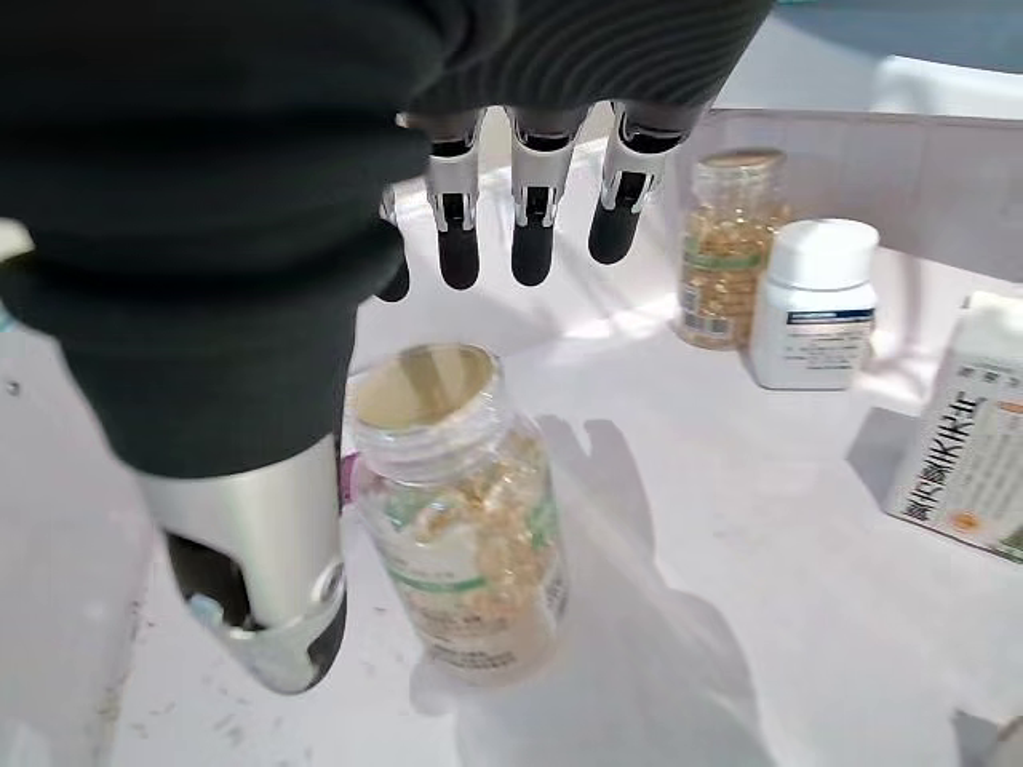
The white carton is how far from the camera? 14.2 centimeters.
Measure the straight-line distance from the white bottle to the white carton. 8.2 centimeters.
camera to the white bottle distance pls 20.7 centimeters.
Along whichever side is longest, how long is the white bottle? 7.5 centimeters.
